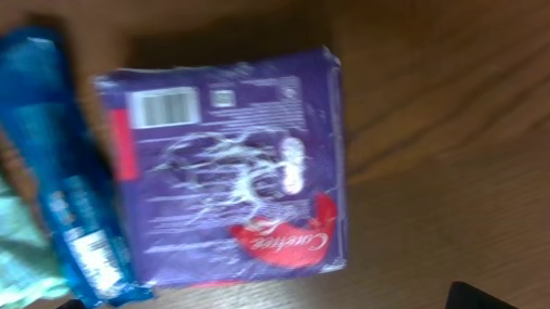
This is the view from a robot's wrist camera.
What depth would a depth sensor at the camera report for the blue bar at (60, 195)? 8.0 in
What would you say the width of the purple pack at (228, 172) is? 4.7 in
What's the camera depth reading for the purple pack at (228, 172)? 7.3 in
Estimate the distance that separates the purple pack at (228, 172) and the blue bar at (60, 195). 4.0 in
